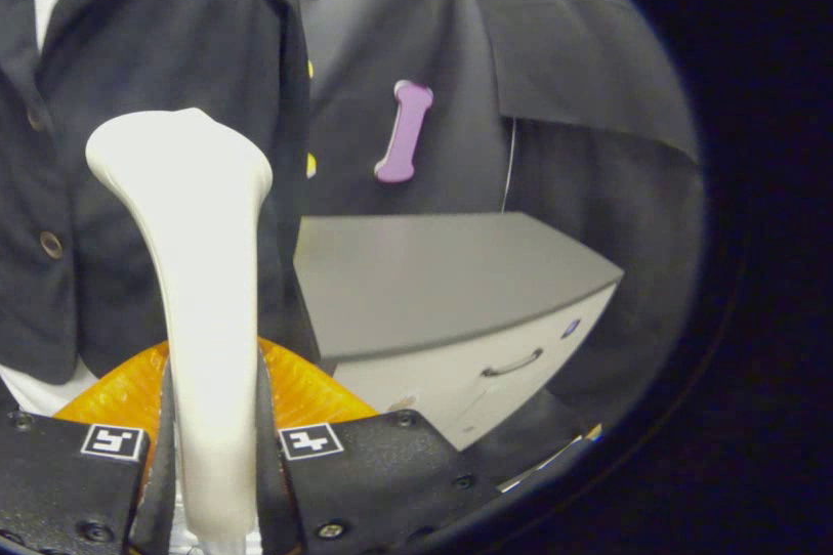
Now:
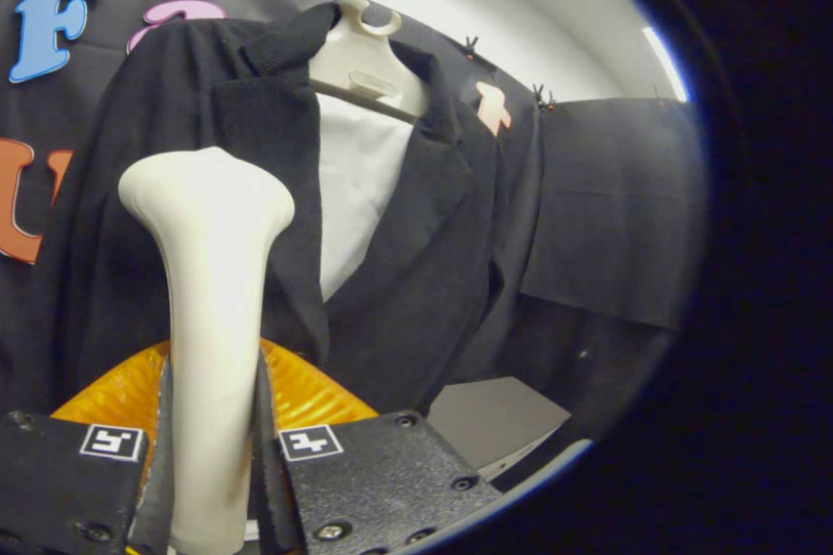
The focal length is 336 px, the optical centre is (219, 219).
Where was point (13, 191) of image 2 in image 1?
out of view
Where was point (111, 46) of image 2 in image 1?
hidden
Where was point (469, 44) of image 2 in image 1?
out of view
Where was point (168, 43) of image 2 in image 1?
out of view
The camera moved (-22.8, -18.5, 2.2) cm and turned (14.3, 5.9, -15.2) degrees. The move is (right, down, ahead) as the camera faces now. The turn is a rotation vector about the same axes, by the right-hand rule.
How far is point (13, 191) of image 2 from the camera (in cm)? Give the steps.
In image 1: out of view, so can't triangulate
Depth ≈ 61.5 cm
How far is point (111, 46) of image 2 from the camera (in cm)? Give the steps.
In image 1: hidden, so can't triangulate
Depth ≈ 60.7 cm
